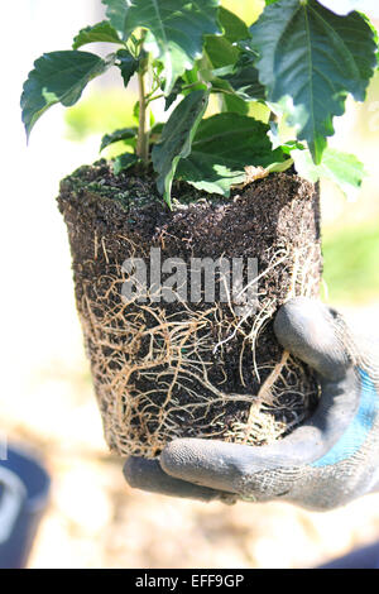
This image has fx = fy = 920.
<question>What's the distance between the plant stem at pixel (143, 118) and the green leaf at pixel (177, 139) (mm)? A rough figure will do. Write numbers in words.</question>
<answer>forty-five millimetres</answer>
<question>How far into the scene is the point at (162, 292), counting from the camera (mm)? A rough figure will do. Write numbers in words.</question>
<answer>five hundred five millimetres</answer>
<question>How far back from the lens is the green leaf at pixel (177, 139) (mm)? A rough figure will do. Write numbers in words.</question>
<answer>four hundred ninety-six millimetres</answer>
<question>The plant stem at pixel (143, 118) and the point at (284, 27): which is further from the camera?</question>
<answer>the plant stem at pixel (143, 118)</answer>
<question>what's the real distance the point at (110, 199) to the point at (284, 27)
(Unit: mm) A rough figure will do. Write numbers in words.</question>
<answer>one hundred thirty-one millimetres</answer>
<question>Depth estimate for the point at (132, 374), please. (Unit: mm) A rough figure will do. Write numbers in words.</question>
<answer>five hundred thirty-six millimetres</answer>
<question>Range to the point at (110, 199) (mm)? A rough figure will do. Write numbers in words.</question>
<answer>five hundred seven millimetres</answer>
